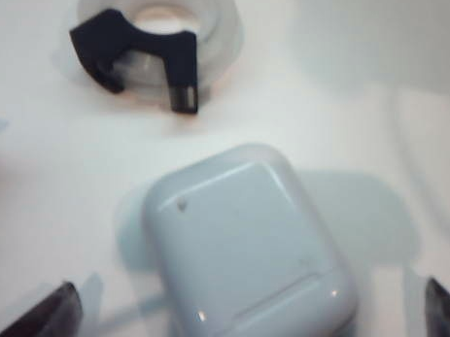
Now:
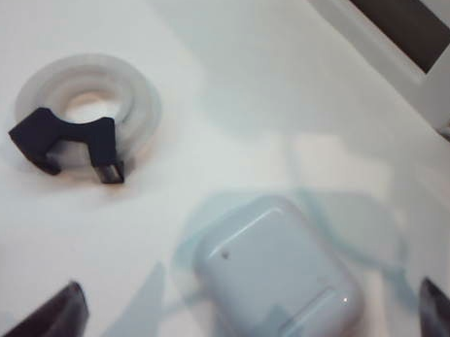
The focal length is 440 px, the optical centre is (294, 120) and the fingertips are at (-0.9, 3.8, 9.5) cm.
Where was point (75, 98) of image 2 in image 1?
[146, 10]
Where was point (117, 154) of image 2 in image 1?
[197, 77]
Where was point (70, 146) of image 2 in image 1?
[142, 58]
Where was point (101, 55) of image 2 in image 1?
out of view
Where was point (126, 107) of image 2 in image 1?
[209, 25]
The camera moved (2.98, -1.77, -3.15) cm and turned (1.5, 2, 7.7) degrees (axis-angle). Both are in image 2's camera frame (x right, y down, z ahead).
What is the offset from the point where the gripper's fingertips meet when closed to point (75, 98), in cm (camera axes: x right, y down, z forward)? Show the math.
Match in image 1: (146, 10)
Lens distortion: small
Without the rotation = (146, 10) rotated by (-1.5, -2, -7.7) degrees = (117, 43)
Disparity in y = 43 - 98 = -55 px
Pixels from centre = 43 - 120 = -77 px
Depth = (focal length * move down - pixels from centre * move ahead) / disparity = (440 * (-1.77) - (-77) * (-3.15)) / (-55) = (-778.8 - 242.55) / (-55) = -1021.35 / (-55) = 18.6 cm
Right of the camera = (x - centre x) * depth / focal length = (75 - 294) * 18.6 / 440 = -9.3 cm
Down from the camera = (y - centre y) * depth / focal length = (98 - 120) * 18.6 / 440 = -0.9 cm
Offset = (right, down, depth) - fingertips = (-9.3, -0.9, 18.6) - (-0.9, 3.8, 9.5) = (-8.4, -4.7, 9.1) cm
Between the fingers? no
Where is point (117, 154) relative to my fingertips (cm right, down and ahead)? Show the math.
Match in image 1: (197, 77)
Lens distortion: small
Without the rotation = (197, 77) rotated by (-1.5, -2, -7.7) degrees = (177, 103)
Disparity in x = 177 - 117 = 60 px
Pixels from centre = 177 - 294 = -117 px
Depth = (focal length * move right - pixels from centre * move ahead) / disparity = (440 * 2.98 - (-117) * (-3.15)) / 60 = (1311.2 - 368.55) / 60 = 942.65 / 60 = 15.7 cm
Right of the camera = (x - centre x) * depth / focal length = (117 - 294) * 15.7 / 440 = -6.3 cm
Down from the camera = (y - centre y) * depth / focal length = (154 - 120) * 15.7 / 440 = 1.2 cm
Offset = (right, down, depth) - fingertips = (-6.3, 1.2, 15.7) - (-0.9, 3.8, 9.5) = (-5.4, -2.6, 6.2) cm
Between the fingers? no
